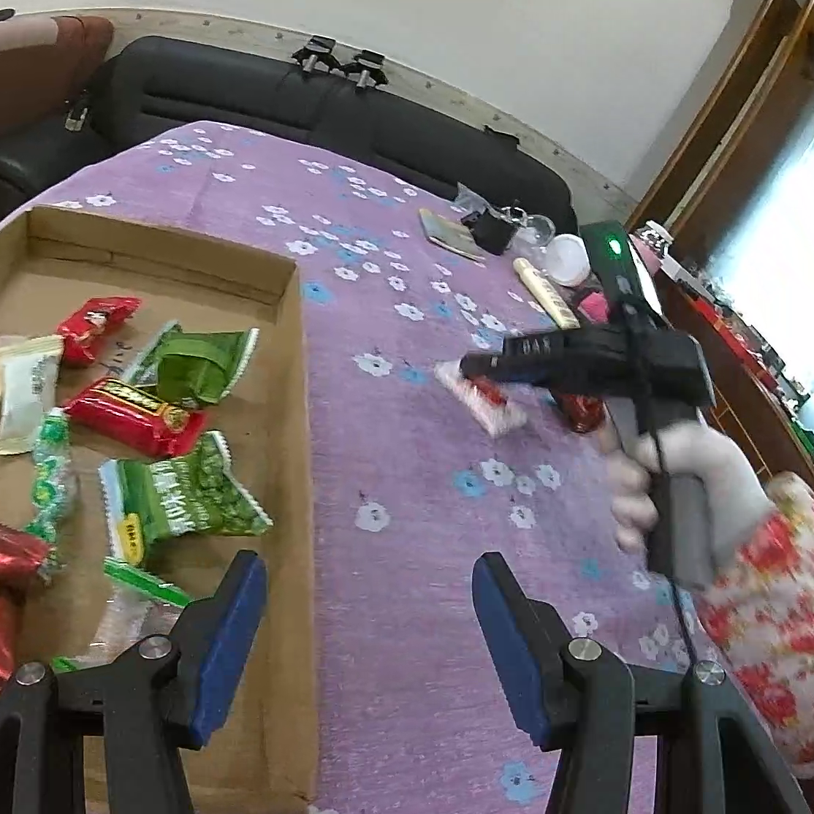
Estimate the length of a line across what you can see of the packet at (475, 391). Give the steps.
Physical span ≈ 7.3 cm
Endpoints: (445, 362), (513, 429)
Apparent span = √((513 - 445)² + (429 - 362)²) = 95 px
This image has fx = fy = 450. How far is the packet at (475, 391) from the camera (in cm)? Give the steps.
Distance = focal length · physical span / apparent span = 450 · 7.3 / 95 = 34.6 cm
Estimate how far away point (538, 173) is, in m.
1.403
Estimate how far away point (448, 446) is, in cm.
28.5
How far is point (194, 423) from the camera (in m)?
0.193
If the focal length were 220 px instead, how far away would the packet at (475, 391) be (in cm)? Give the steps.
Distance = focal length · physical span / apparent span = 220 · 7.3 / 95 = 16.9 cm
